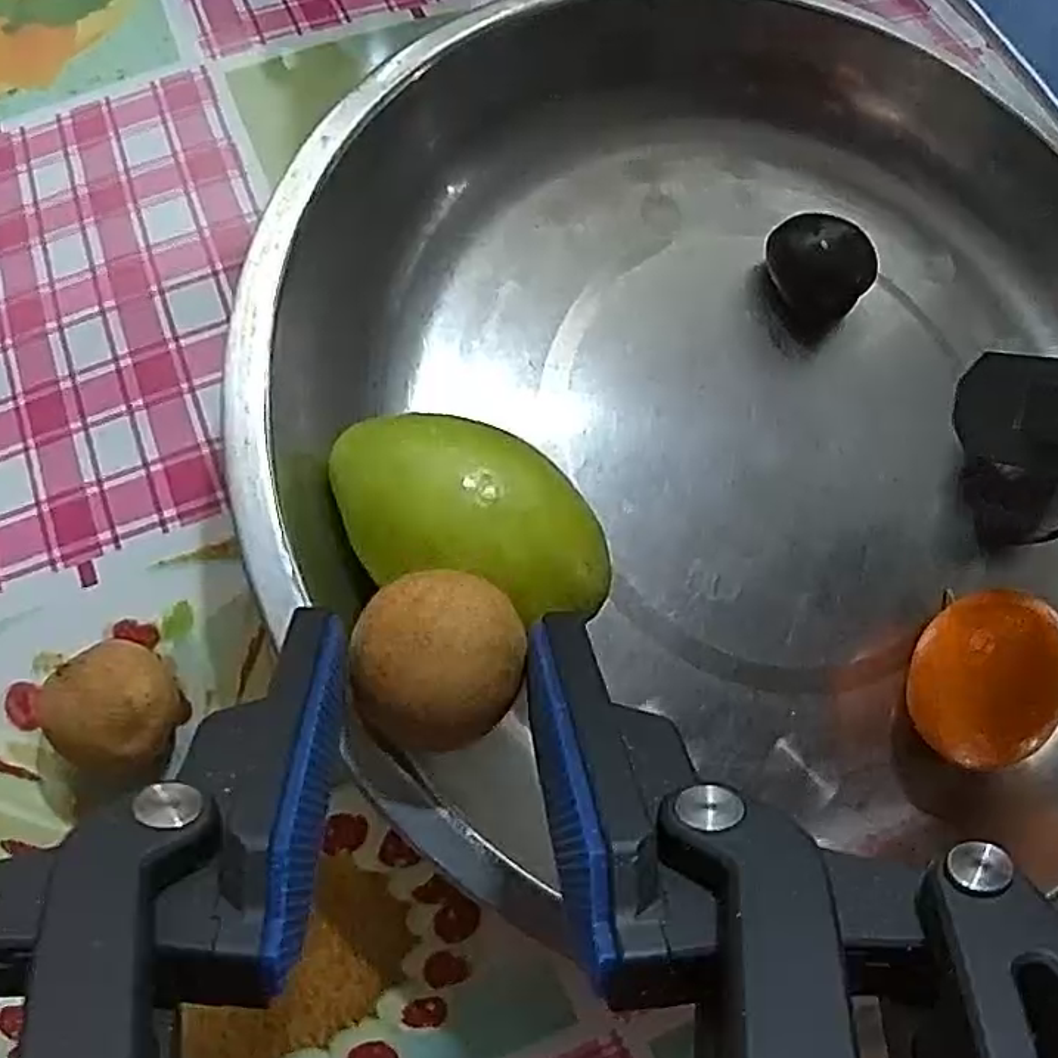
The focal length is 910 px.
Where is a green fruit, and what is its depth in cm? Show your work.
Pixel: (430, 492)
Edges: (329, 476), (607, 551)
Size in pixels = √((607 - 329)² + (551 - 476)²) = 288 px
Actual size ≈ 4.9 cm
Distance from the camera = focal length · actual size / size in pixels = 910 · 4.9 / 288 = 15.5 cm
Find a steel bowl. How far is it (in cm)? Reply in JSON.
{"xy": [521, 232], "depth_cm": 21.1}
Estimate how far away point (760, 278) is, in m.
0.213
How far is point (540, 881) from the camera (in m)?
0.123
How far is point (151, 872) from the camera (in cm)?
6.8
